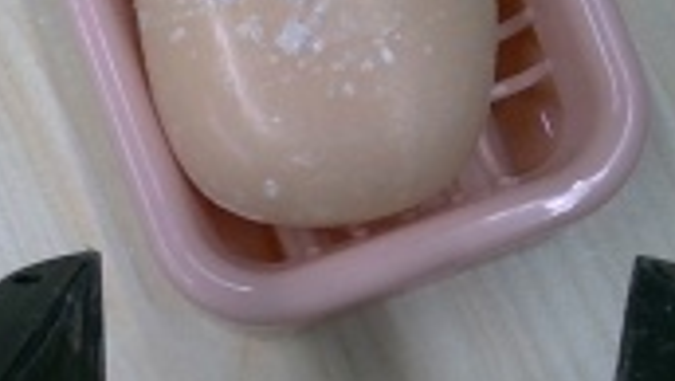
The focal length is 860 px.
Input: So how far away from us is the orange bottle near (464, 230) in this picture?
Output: Not visible
Input: How far is it from the point at (209, 49) over to the point at (571, 76)?
Output: 6.2 cm
Input: The point at (194, 80) is how far from the camera?
Output: 13.1 cm
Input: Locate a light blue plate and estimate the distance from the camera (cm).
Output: Not in the image
Input: So how far away from us is the dish near (567, 178) in this picture?
Output: 14.0 cm
